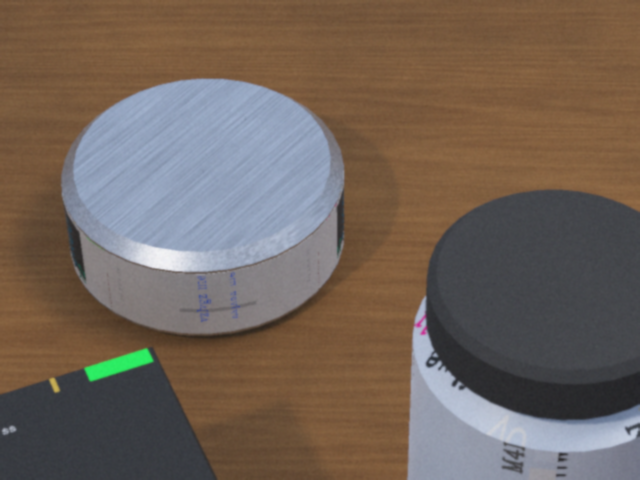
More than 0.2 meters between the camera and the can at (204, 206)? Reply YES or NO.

YES

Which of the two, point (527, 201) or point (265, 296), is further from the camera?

point (265, 296)

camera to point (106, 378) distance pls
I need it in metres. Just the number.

0.474

